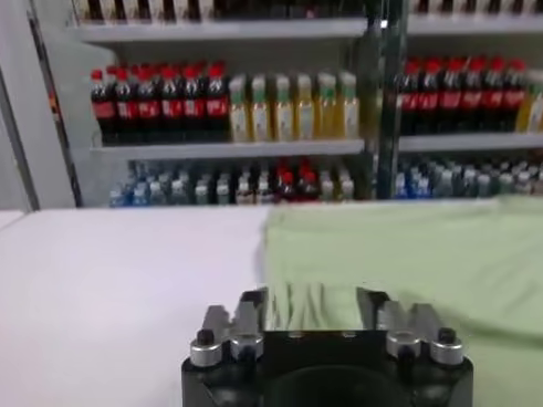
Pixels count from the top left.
Q1. The spot at 399,209 vs the spot at 334,168: is the first one farther from the camera?
A1. no

Q2. How far off is the spot at 21,38 from whoever took this picture? Answer in a sentence.
A2. The distance between the lens and the spot at 21,38 is 1741 mm.

Q3. Compare the depth of the spot at 520,96 and the spot at 539,259; which is closer to the camera? Answer in a sentence.
A3. Weighing the spot at 520,96 against the spot at 539,259 for camera distance, the nearer is the spot at 539,259.

